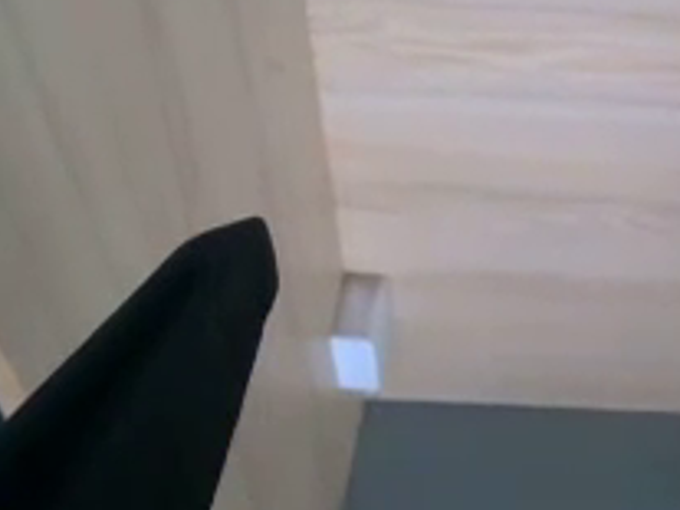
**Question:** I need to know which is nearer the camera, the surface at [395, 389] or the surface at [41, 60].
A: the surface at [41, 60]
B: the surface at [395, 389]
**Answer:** A

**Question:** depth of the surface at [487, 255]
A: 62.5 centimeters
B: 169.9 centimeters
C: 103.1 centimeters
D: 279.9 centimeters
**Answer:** C

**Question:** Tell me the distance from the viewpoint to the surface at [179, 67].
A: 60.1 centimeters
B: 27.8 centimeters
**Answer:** A

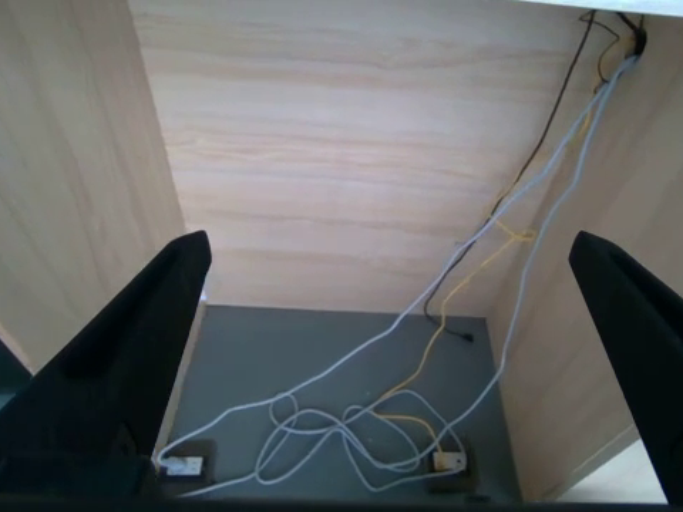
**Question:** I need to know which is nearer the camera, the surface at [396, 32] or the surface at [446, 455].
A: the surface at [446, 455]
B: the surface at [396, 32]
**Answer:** B

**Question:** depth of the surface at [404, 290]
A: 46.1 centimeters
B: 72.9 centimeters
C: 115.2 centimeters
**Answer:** C

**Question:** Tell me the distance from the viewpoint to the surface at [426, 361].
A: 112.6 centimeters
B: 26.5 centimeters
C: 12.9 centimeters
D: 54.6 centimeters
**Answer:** A

